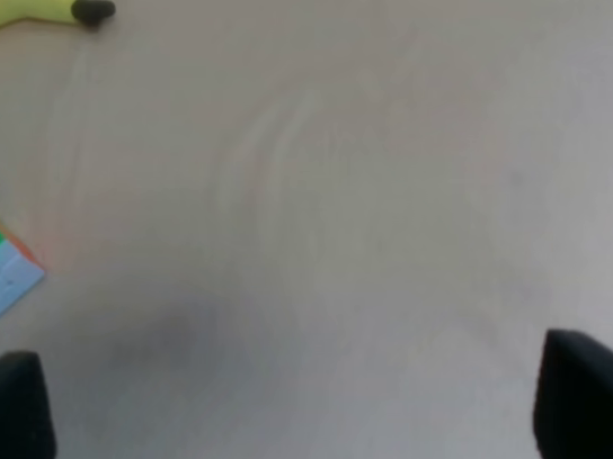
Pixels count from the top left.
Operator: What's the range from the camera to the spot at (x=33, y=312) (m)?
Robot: 0.454
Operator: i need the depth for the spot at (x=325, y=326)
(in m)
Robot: 0.432
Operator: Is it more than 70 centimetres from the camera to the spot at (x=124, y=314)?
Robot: No.
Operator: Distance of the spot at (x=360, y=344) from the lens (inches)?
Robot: 16.7
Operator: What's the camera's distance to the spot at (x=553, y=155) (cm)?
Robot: 46.7
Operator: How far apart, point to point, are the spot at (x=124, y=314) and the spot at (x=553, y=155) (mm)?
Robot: 303
